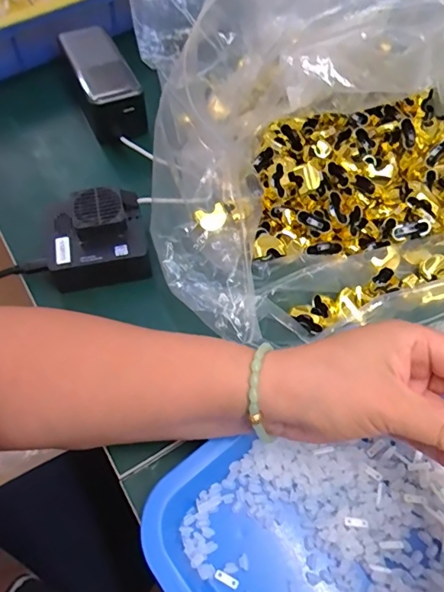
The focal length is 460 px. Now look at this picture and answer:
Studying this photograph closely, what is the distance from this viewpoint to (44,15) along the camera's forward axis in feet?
1.617

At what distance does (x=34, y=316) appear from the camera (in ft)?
0.952

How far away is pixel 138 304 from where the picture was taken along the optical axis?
0.404m

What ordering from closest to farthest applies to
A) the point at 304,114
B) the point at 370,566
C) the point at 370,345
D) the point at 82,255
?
1. the point at 370,345
2. the point at 370,566
3. the point at 82,255
4. the point at 304,114

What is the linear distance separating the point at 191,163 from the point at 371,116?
20.0 cm

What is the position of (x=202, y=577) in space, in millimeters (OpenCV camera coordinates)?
(-11, 165, 270)

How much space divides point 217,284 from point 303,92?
0.163 meters

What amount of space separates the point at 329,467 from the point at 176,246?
0.189 metres

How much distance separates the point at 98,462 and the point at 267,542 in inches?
13.15

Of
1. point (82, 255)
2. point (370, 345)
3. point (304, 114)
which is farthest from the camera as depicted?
point (304, 114)

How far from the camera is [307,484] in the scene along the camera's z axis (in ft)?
0.971

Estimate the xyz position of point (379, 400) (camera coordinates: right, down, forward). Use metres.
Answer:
(0.080, 0.053, 0.234)

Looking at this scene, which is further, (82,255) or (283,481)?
(82,255)

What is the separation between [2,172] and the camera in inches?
18.44

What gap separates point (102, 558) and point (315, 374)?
1.437 feet

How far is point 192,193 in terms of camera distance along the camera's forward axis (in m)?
0.392

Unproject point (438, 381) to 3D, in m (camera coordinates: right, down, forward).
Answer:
(0.123, 0.048, 0.262)

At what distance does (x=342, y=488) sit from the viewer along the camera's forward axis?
11.70 inches

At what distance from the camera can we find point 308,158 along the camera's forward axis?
41.0 centimetres

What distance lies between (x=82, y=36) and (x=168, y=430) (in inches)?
16.65

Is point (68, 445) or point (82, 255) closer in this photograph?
point (68, 445)

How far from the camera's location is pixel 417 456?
30.6 centimetres

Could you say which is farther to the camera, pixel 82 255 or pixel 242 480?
pixel 82 255
